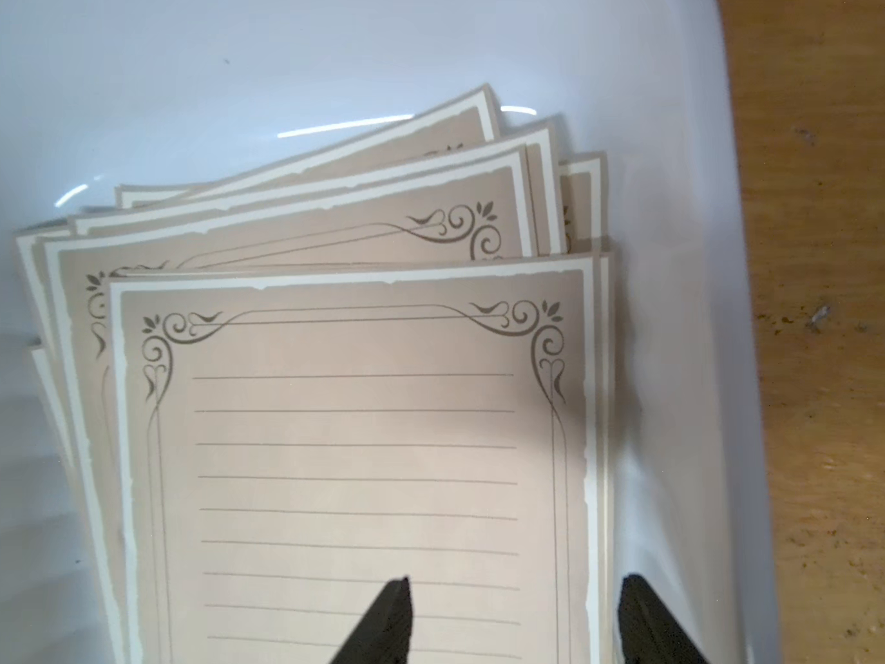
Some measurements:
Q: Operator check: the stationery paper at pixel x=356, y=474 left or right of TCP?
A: Left
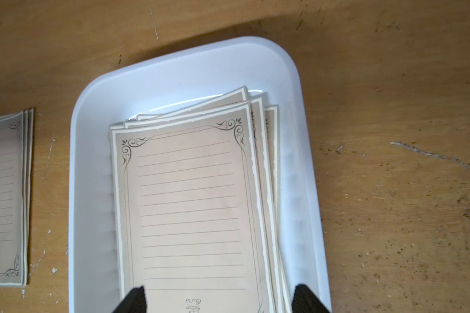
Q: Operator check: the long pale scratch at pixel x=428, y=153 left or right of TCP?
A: Right
